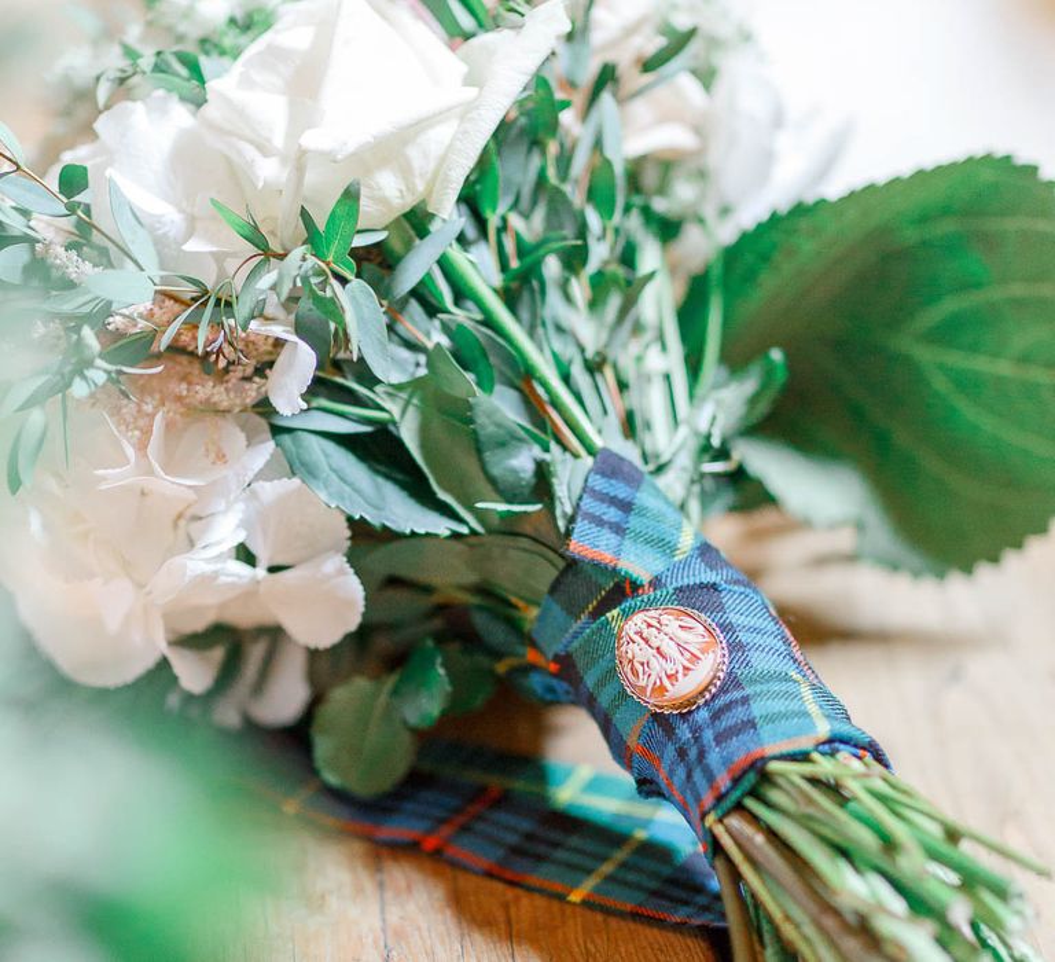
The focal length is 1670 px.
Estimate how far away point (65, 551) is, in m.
0.488
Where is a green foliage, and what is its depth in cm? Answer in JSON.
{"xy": [367, 483], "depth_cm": 48.1}
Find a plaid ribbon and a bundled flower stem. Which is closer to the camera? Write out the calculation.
Plaid ribbon: at (521, 826), depth ~ 52.7 cm
Bundled flower stem: at (864, 870), depth ~ 40.7 cm
Depths: 40.7 < 52.7
Closer: bundled flower stem
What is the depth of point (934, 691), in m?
0.564
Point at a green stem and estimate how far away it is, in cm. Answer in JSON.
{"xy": [519, 342], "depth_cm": 48.9}
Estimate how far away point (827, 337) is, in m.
0.573
